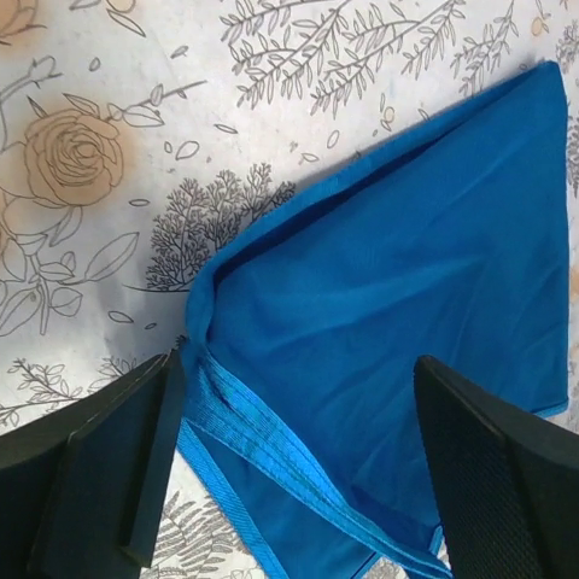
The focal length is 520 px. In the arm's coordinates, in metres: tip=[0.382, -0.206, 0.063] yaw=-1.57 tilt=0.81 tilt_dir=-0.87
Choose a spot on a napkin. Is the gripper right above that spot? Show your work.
Napkin: at (404, 278)
Where the gripper would land: (222, 314)
Gap right in the picture ≈ 0.091 m
Gap up in the picture ≈ -0.006 m (as if seen from straight overhead; perspective puts the point's pixel above the landing spot)
Picture right, in the arm's axes = (cos(yaw), sin(yaw)) = (cos(-1.57), sin(-1.57)) = (0.001, -1.000)
Picture up, in the arm's axes = (-sin(yaw), cos(yaw)) = (1.000, 0.001)
Move = gap right × picture right + gap up × picture up = 0.091 × (0.001, -1.000) + (-0.006) × (1.000, 0.001) = (-0.006, -0.091) m
New position = tip + move = (0.382, -0.206) + (-0.006, -0.091) = (0.376, -0.297) m
Length of the move = √((-0.006)² + (-0.091)²) = 0.091 m
Lined up (within 0.02 m)? 0.091 ≥ 0.02, so no
